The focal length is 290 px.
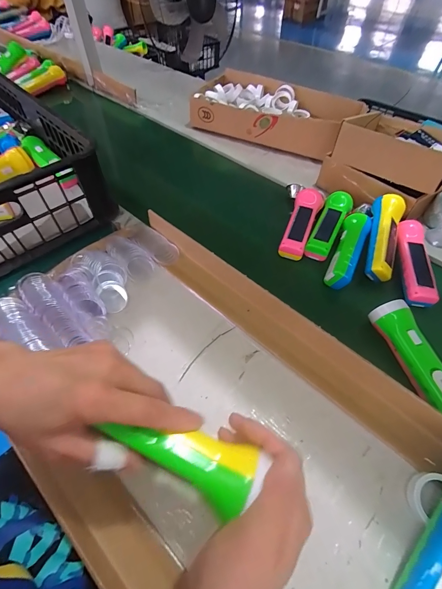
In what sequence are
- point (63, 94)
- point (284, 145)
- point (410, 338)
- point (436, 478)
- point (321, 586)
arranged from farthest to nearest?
point (63, 94), point (284, 145), point (410, 338), point (436, 478), point (321, 586)

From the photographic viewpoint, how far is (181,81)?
98.8 centimetres

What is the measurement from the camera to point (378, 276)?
477 mm

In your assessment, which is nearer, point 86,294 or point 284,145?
point 86,294

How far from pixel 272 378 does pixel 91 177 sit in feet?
1.44

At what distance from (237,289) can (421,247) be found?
0.33 meters

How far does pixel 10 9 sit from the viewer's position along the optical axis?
131.4 centimetres

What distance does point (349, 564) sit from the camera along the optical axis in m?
0.28

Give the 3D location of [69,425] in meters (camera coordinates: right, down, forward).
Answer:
(-0.094, 0.082, 0.180)

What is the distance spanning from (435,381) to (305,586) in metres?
0.27

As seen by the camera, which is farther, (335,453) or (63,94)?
(63,94)

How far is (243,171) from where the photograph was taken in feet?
2.31

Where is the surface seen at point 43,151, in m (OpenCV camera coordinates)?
(-0.376, -0.304, 0.614)

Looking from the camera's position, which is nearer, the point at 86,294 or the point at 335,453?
the point at 335,453

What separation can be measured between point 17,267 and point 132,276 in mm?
190

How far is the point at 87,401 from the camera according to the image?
17.5 centimetres

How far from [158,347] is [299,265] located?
1.000 feet

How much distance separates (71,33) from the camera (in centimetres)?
120.8

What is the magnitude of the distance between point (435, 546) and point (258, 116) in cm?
77.7

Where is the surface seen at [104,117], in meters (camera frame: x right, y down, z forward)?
(-0.336, -0.515, 0.840)

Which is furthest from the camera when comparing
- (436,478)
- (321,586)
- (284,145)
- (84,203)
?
(284,145)

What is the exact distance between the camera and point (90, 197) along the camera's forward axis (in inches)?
20.29

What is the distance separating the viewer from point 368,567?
0.28 meters
